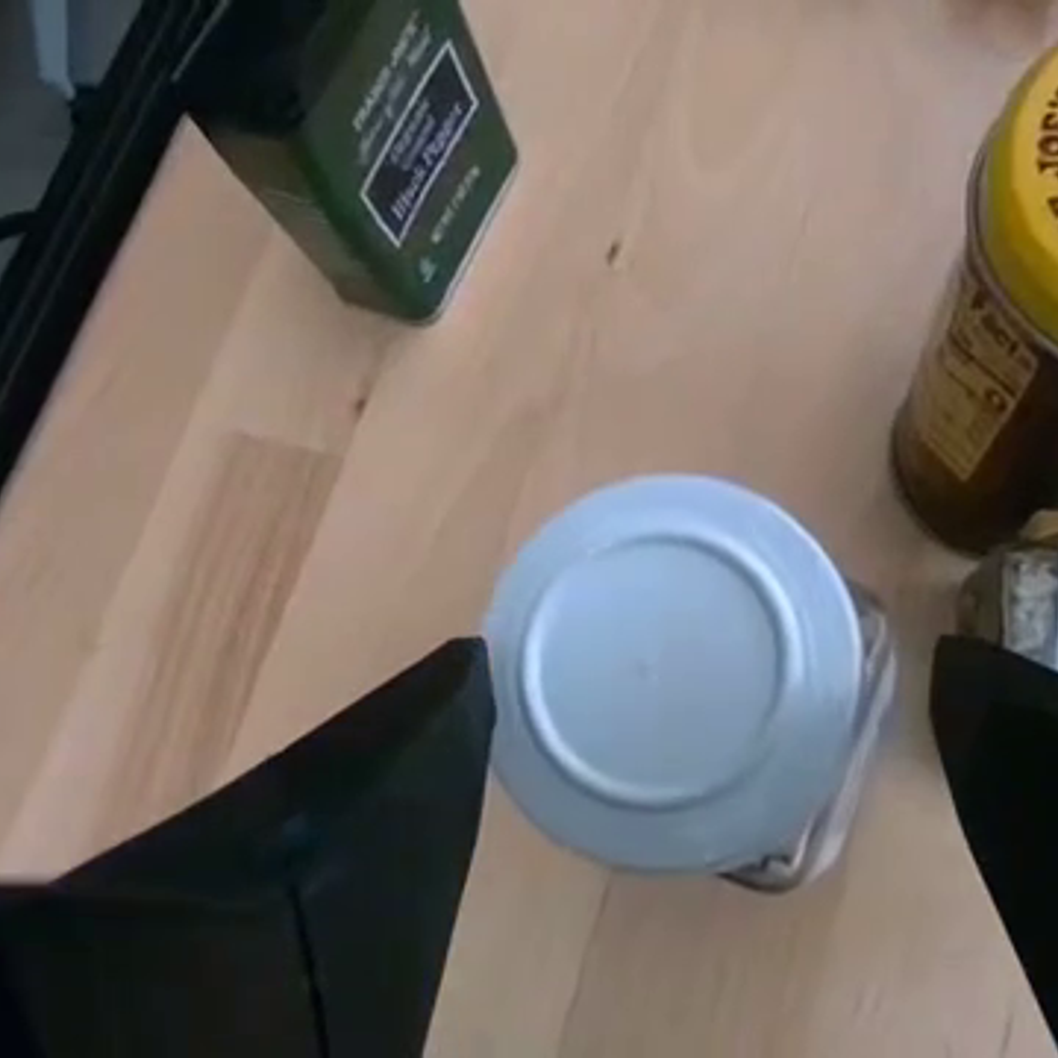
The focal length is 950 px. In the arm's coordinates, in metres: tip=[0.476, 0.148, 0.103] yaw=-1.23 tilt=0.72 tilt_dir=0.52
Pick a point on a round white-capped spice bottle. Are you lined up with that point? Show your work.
Round white-capped spice bottle: at (686, 636)
Spot straight below the gripper: (704, 681)
Offset right in the picture ≈ -0.001 m
Offset up in the picture ≈ 0.005 m
Picture right, in the arm's axes = (cos(yaw), sin(yaw)) = (cos(-1.23), sin(-1.23)) = (0.334, -0.942)
Picture up, in the arm's axes = (-sin(yaw), cos(yaw)) = (0.942, 0.334)
Move = offset right · picture right + offset up · picture up = -0.001 · (0.334, -0.942) + 0.005 · (0.942, 0.334) = (0.004, 0.003) m
Target = tip + move = (0.476, 0.148) + (0.004, 0.003) = (0.480, 0.151) m
Distance to move = √(0.004² + 0.003²) = 0.005 m
Lined up (within 0.02 m)? 0.005 < 0.02, so yes
